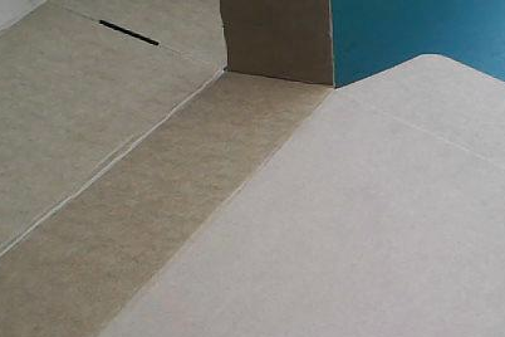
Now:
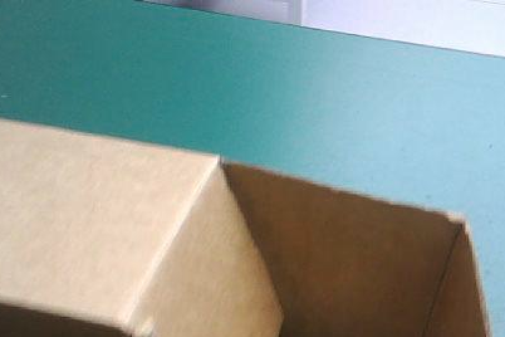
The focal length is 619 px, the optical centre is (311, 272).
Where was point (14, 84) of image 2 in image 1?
out of view
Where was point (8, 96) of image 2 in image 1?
out of view
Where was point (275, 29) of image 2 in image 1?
out of view
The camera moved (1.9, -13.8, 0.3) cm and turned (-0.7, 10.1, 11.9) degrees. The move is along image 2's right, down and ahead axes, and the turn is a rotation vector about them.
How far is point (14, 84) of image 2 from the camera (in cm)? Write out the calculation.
In image 1: out of view, so can't triangulate
Estimated depth: about 57.3 cm
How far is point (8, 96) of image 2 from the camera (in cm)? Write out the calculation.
In image 1: out of view, so can't triangulate
Estimated depth: about 56.3 cm
